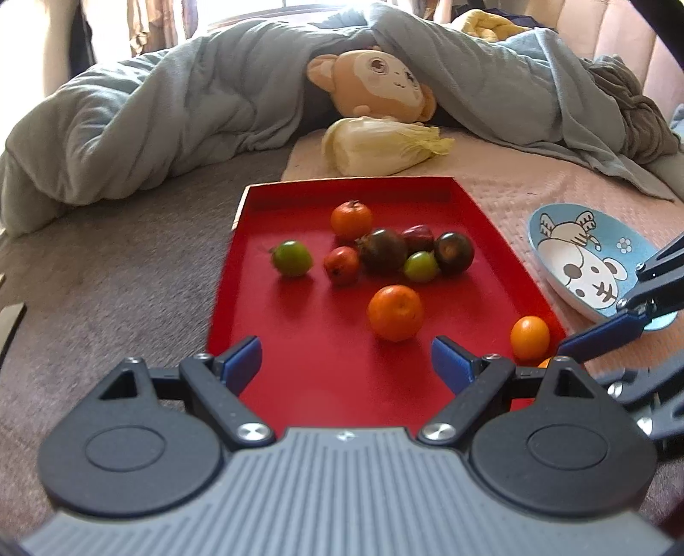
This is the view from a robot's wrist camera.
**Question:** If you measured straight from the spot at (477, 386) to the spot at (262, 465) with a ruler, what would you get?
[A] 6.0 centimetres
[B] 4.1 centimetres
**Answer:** A

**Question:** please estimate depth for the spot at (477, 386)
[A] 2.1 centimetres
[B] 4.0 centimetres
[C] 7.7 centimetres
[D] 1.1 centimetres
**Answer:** C

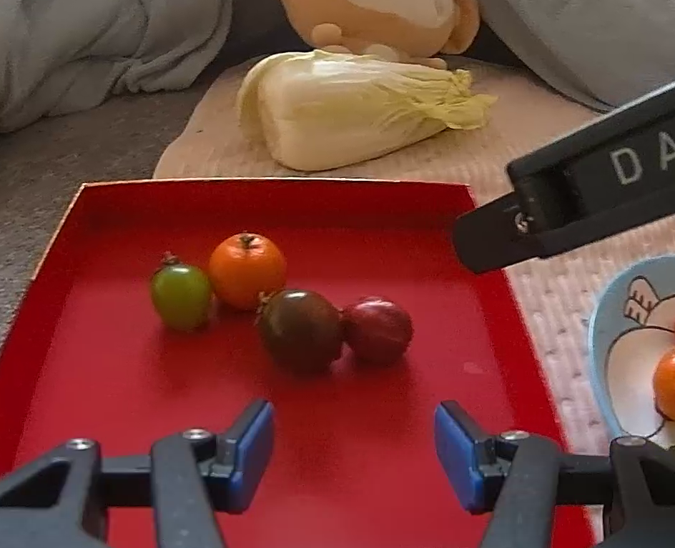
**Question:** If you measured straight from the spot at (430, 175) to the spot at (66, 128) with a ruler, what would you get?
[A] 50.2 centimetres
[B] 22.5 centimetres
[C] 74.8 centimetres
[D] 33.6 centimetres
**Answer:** D

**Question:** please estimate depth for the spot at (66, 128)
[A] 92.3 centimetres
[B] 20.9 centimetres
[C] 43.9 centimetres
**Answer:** C

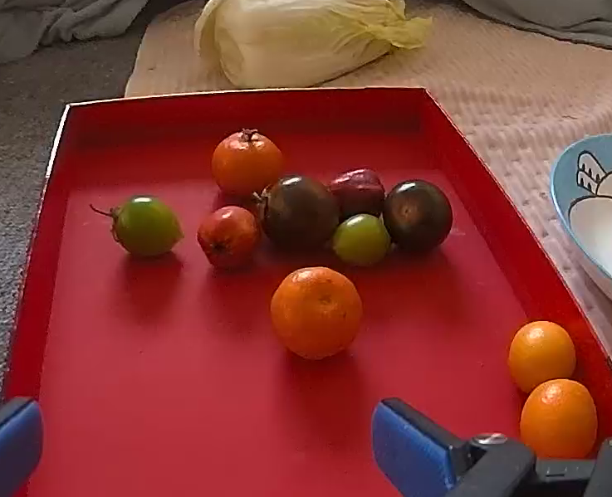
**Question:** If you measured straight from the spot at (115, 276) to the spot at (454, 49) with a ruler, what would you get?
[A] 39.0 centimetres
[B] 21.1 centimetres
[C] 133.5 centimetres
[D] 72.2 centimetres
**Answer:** A

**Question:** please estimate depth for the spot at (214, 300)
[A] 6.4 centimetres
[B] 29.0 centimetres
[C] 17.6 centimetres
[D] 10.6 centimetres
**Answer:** B

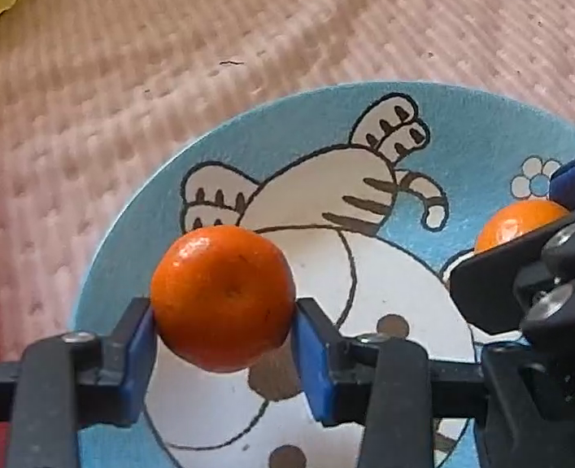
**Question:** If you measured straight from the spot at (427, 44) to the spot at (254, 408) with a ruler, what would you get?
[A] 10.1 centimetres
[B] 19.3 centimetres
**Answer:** B

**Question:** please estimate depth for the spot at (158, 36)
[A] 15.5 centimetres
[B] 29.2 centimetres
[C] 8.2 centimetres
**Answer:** B

